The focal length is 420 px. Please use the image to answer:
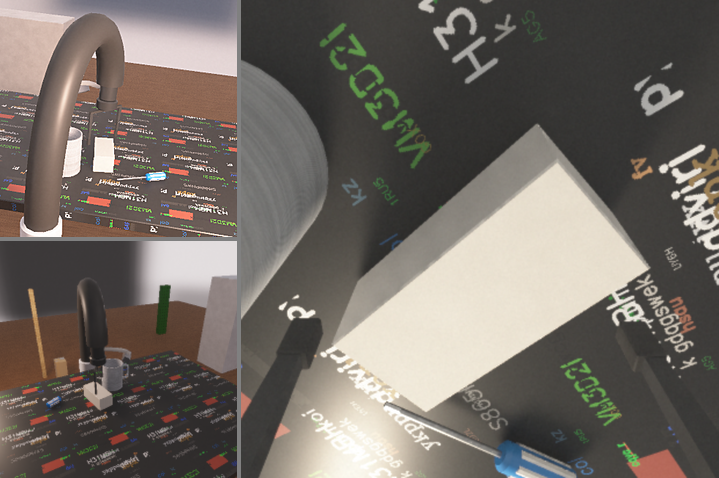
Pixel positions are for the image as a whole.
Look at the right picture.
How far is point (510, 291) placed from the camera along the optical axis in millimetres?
163

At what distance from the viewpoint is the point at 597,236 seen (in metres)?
0.15

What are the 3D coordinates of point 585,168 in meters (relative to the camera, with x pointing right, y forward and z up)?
(0.046, 0.193, 0.031)

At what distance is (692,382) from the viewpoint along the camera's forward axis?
256 mm

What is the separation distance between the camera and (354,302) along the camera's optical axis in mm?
195

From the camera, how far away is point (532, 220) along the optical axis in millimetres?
149

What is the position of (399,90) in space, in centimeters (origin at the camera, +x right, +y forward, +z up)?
(-3.4, 17.5, 6.1)

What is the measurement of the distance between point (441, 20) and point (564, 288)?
11.2 centimetres

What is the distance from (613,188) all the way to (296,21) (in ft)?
0.49

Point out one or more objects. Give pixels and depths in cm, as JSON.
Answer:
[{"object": "screwdriver", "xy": [513, 459], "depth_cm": 26.3}, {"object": "box", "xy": [487, 275], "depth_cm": 15.9}]

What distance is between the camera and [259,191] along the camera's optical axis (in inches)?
5.06

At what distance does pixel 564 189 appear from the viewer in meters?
0.14

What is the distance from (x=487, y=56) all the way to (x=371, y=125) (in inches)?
2.20

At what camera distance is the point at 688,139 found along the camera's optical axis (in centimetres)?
18.8
